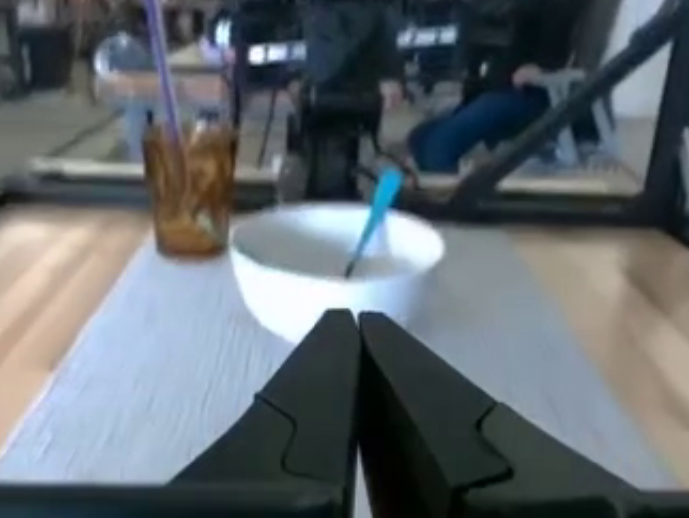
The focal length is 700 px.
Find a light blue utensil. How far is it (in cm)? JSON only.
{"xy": [390, 178], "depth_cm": 57.5}
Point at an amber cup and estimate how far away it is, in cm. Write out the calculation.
Location: (191, 170)
Edges: (189, 127), (189, 257)
Size in the image = 257 - 127 = 130 px
Actual size: about 12.3 cm
Distance = focal length * actual size / size in the image = 700 * 12.3 / 130 = 66.2 cm
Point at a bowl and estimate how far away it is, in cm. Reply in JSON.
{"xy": [294, 240], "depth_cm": 56.2}
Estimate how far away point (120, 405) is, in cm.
43.7
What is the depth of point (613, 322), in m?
0.540
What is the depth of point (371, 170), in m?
0.791
